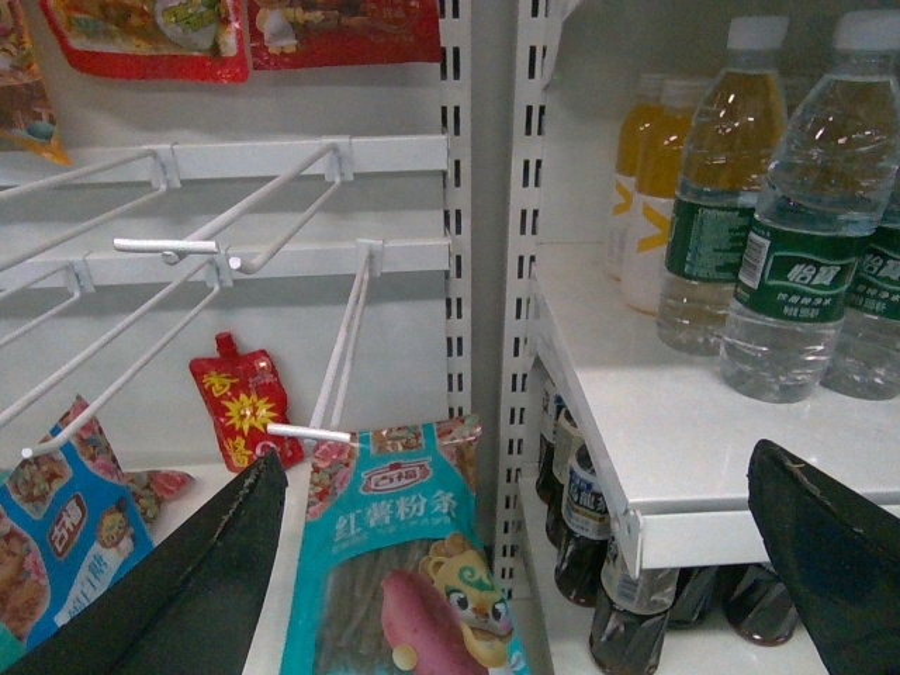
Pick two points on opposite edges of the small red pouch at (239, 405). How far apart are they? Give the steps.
True span ≈ 8.4 cm
Edge pixels: (213, 415), (283, 389)
Apparent span = √((283 - 213)² + (415 - 389)²) = 75 px
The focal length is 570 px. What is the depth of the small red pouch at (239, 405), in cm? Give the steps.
Distance from the camera = focal length × true span / apparent span = 570 × 8.4 / 75 = 63.8 cm
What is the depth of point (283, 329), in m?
0.610
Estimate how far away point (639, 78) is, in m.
0.510
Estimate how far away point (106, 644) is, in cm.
6.0
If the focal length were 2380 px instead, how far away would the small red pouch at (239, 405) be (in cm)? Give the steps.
Distance from the camera = focal length × true span / apparent span = 2380 × 8.4 / 75 = 266.6 cm
